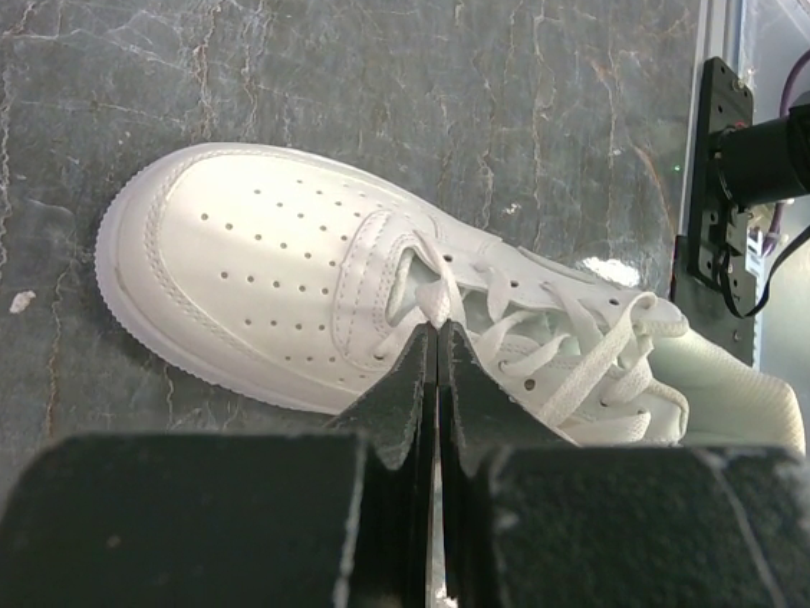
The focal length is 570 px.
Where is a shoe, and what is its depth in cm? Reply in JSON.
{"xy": [279, 270], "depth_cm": 17.2}
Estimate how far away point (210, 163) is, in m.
0.173
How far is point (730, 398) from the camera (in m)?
0.258
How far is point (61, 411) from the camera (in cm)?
18.3
